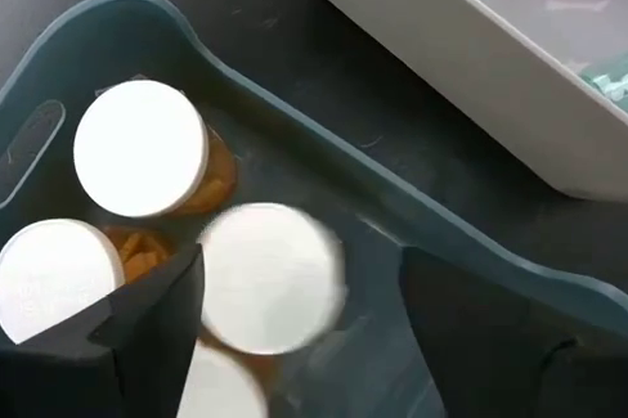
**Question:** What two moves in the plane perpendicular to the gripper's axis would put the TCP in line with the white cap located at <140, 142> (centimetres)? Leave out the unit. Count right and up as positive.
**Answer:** -5.1, 2.4

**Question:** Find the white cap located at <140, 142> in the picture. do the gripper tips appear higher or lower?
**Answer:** lower

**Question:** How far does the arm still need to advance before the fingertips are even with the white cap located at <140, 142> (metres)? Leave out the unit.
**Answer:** 0.036

